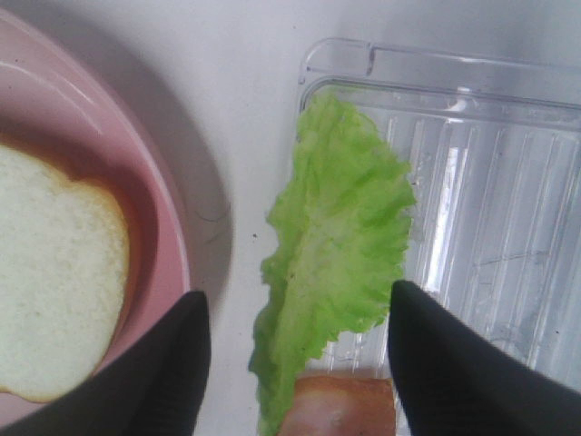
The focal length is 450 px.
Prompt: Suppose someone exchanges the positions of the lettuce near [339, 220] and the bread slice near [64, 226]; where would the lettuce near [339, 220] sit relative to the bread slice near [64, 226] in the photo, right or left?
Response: left

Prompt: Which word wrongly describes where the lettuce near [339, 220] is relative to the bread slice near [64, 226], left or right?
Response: left

